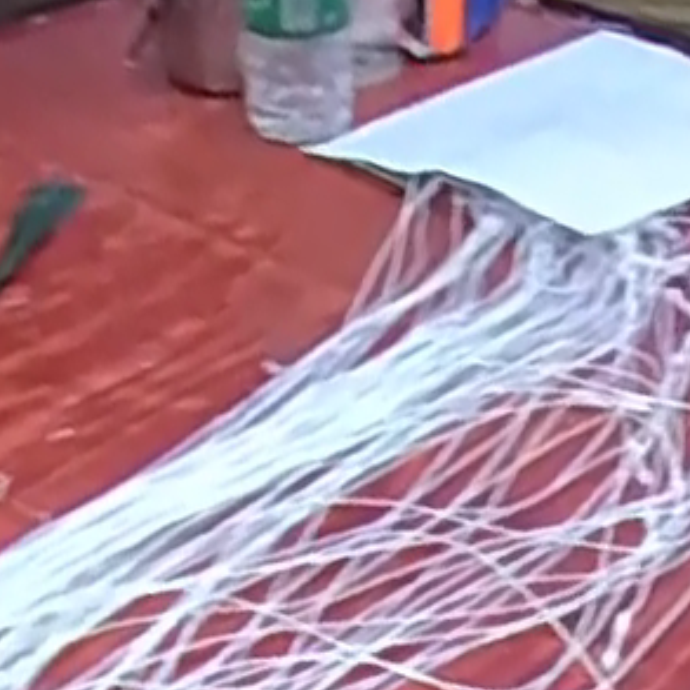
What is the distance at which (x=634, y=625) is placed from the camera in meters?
0.519

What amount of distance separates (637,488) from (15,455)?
0.253 m

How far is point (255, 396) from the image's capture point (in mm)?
653

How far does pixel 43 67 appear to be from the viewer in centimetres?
102.0

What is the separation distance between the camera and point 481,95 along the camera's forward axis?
0.941 metres

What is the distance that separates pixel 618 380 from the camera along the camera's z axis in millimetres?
651

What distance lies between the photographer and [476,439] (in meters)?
0.614

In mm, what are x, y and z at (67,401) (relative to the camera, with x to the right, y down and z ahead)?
(-119, 25, 641)

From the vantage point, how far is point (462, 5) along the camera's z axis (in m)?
1.011

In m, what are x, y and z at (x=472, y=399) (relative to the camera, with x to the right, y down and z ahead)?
(0.055, 0.023, 0.632)

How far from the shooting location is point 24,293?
72.1 centimetres

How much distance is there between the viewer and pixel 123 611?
52.0cm

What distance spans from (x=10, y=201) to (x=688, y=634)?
0.456 m

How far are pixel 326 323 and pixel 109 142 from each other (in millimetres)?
223

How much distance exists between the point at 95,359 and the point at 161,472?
9.1 centimetres

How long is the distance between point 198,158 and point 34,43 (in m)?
0.240

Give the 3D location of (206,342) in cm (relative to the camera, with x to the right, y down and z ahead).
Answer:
(-6.3, 0.0, 67.8)

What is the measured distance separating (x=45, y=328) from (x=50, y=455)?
0.315 ft
